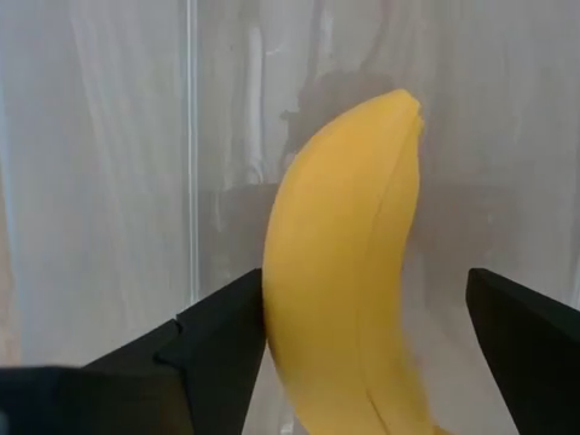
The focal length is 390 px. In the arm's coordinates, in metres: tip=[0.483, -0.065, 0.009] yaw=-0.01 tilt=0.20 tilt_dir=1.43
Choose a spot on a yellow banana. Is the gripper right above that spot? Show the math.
Yellow banana: at (346, 242)
Going straight down, the gripper lands at: (372, 289)
Error right in the picture ≈ -0.008 m
Error up in the picture ≈ 0.019 m
Picture right, in the arm's axes = (cos(yaw), sin(yaw)) = (cos(-0.01), sin(-0.01)) = (1.000, -0.010)
Picture up, in the arm's axes = (-sin(yaw), cos(yaw)) = (0.010, 1.000)
Move = error right × picture right + error up × picture up = -0.008 × (1.000, -0.010) + 0.019 × (0.010, 1.000) = (-0.008, 0.019) m
Goal = tip + move = (0.483, -0.065) + (-0.008, 0.019) = (0.475, -0.046) m
Length of the move = √((-0.008)² + 0.019²) = 0.021 m
Lined up (within 0.02 m)? 0.021 ≥ 0.02, so no
